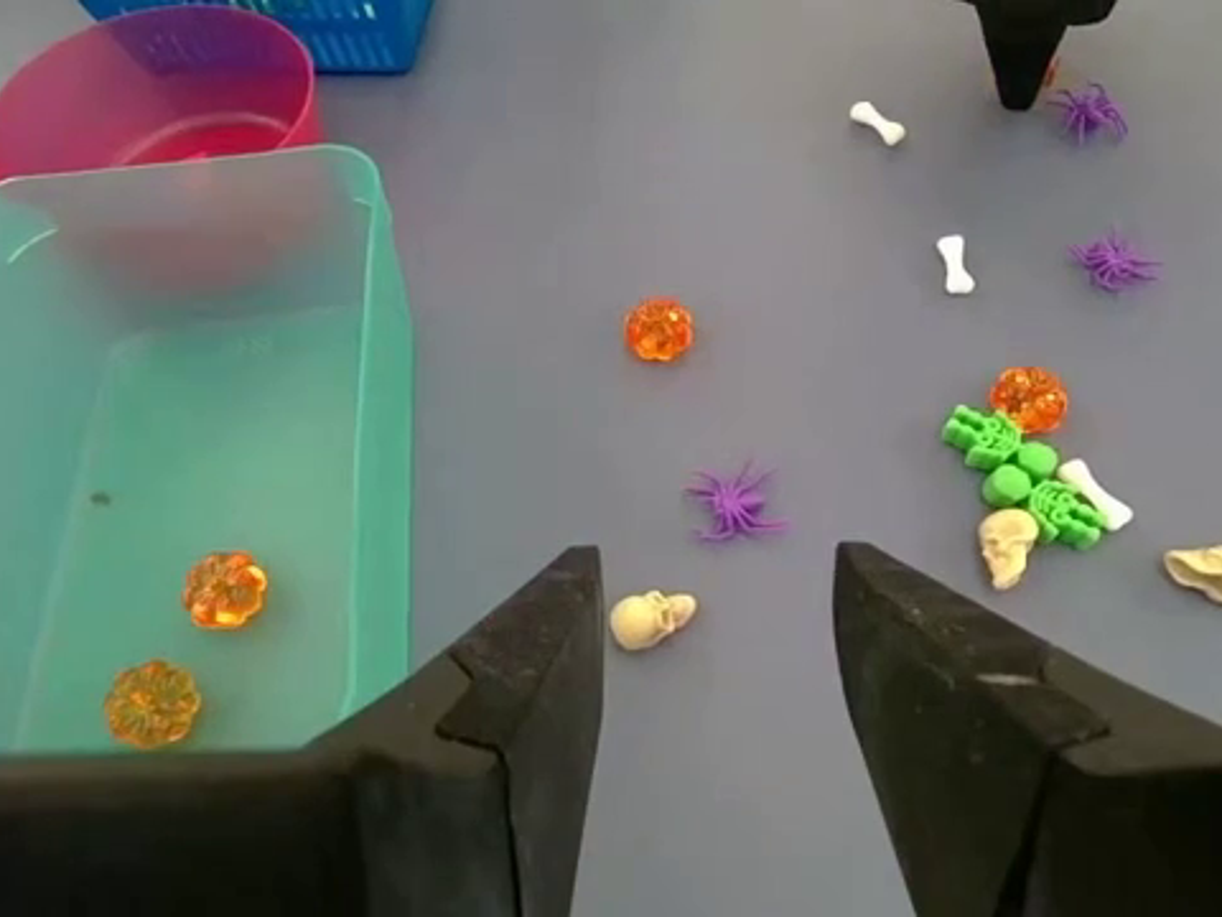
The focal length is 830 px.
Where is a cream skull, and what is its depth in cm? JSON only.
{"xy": [650, 617], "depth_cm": 23.4}
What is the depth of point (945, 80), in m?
0.361
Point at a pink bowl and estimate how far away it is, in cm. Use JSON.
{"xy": [151, 98], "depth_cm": 34.5}
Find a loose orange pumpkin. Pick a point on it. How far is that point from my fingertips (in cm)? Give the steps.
Where the fingertips would meet: pixel (716, 597), depth ≈ 10.9 cm
Loose orange pumpkin: pixel (660, 329), depth ≈ 29.1 cm
Forward = object depth - fingertip depth = 29.1 - 10.9 = 18.2 cm
Right of the fingertips ≈ -0.2 cm
Down from the fingertips ≈ -6.3 cm
Straight-line distance = sqrt(forward^2 + right^2 + down^2) = sqrt(18.2^2 + (-0.2)^2 + (-6.3)^2) = 19.3 cm
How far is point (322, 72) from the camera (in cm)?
37.6
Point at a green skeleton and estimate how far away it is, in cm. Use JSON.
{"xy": [1022, 477], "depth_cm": 25.3}
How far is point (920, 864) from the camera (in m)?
0.082
